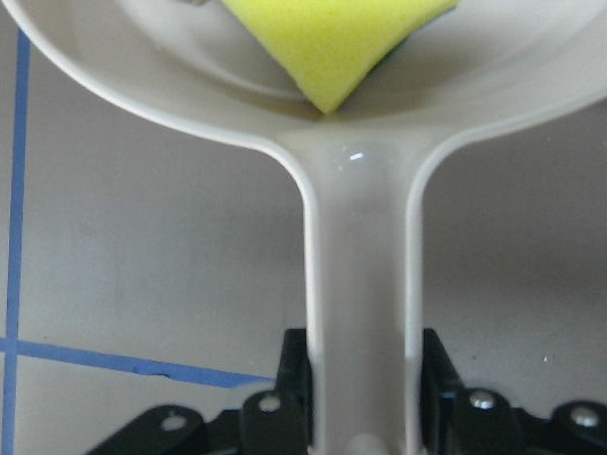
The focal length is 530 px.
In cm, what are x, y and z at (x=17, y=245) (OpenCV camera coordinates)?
(-18.7, 1.2, 35.6)

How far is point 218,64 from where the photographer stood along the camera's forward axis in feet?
0.633

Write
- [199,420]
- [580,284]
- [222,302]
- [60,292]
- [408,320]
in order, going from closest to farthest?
[199,420], [408,320], [580,284], [222,302], [60,292]

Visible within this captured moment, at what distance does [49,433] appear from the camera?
1.140 ft

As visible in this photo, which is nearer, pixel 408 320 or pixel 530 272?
pixel 408 320

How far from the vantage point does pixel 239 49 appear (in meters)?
0.194

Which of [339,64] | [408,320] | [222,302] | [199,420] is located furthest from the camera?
[222,302]

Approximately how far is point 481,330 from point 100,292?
0.231 m

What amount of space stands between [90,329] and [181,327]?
2.48 inches

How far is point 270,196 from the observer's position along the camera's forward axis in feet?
1.023

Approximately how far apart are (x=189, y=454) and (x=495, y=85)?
14.6 cm

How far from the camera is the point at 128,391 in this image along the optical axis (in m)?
0.334

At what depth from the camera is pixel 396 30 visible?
184 mm

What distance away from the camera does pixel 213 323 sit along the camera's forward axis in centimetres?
32.0

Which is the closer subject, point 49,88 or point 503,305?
point 503,305

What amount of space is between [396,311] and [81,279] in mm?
263

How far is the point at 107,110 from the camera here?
1.117 feet

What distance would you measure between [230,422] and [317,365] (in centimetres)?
3.4

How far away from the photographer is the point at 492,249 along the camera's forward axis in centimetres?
28.0

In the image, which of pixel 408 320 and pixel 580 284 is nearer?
pixel 408 320

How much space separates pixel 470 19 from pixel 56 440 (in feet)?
1.126

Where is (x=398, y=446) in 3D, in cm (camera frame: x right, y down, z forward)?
(2.5, 5.7, 13.7)

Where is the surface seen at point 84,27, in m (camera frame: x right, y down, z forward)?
(-0.068, -0.063, 0.171)
